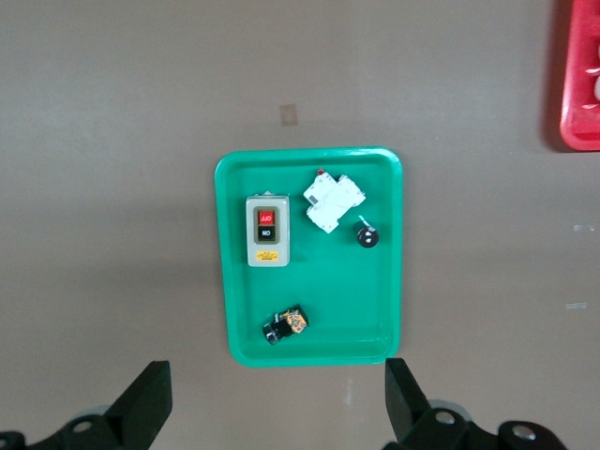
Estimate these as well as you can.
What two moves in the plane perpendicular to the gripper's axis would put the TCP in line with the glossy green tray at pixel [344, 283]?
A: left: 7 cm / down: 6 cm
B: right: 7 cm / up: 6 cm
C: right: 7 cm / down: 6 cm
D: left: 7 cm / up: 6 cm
C
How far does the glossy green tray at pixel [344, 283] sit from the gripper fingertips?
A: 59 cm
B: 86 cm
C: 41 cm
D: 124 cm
C
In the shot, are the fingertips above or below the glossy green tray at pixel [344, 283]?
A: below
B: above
A
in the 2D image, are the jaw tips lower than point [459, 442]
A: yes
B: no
B
